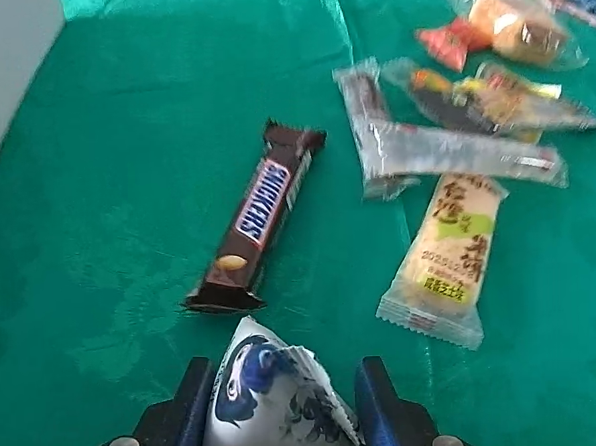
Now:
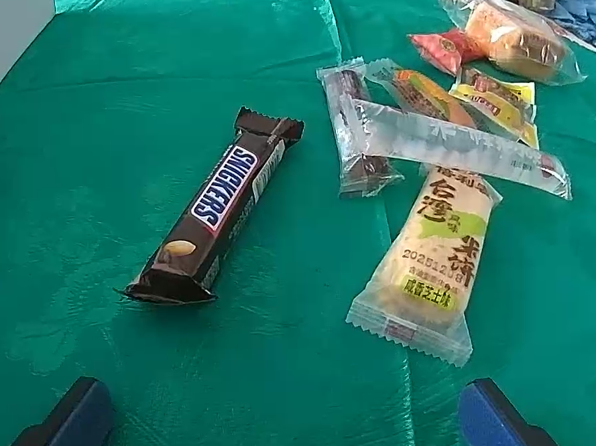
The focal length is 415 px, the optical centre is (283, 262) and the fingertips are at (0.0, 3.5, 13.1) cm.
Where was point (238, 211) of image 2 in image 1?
[277, 223]
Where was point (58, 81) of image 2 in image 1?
[80, 94]
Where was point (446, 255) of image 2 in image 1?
[459, 254]
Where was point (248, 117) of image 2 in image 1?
[275, 130]
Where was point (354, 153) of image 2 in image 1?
[373, 173]
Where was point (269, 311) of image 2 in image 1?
[309, 310]
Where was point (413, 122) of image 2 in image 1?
[422, 140]
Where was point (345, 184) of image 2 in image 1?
[368, 190]
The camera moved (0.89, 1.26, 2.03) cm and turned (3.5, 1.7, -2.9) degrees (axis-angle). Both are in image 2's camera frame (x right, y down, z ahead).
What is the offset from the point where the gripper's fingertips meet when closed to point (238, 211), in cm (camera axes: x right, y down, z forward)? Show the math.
Same point in image 1: (277, 223)
Lens distortion: small
With the camera's turn undone = (277, 223) rotated by (-3.5, -1.7, 2.9) degrees = (266, 248)
Shift in y = 248 - 211 = 37 px
Pixels from centre = 248 - 262 = -14 px
Depth = (focal length * move down - pixels from centre * move ahead) / shift = (415 * 1.26 - (-14) * 2.03) / 37 = (522.9 - (-28.42)) / 37 = 551.32 / 37 = 14.9 cm
Right of the camera = (x - centre x) * depth / focal length = (238 - 283) * 14.9 / 415 = -1.6 cm
Down from the camera = (y - centre y) * depth / focal length = (211 - 262) * 14.9 / 415 = -1.8 cm
From the fingertips = (right, down, depth) - fingertips = (-1.6, -1.8, 14.9) - (0.0, 3.5, 13.1) = (-1.6, -5.3, 1.8) cm
Would the fingertips close on that exact spot? no
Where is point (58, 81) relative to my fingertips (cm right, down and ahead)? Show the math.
Same point in image 1: (80, 94)
Lens distortion: too large to triangulate
Estimated depth ~ 22.7 cm
Right of the camera ~ -15.0 cm
Down from the camera ~ -12.0 cm
From the fingertips = (right, down, depth) - fingertips = (-15.0, -12.0, 22.7) - (0.0, 3.5, 13.1) = (-15.0, -15.5, 9.6) cm
Would the fingertips close on that exact spot? no
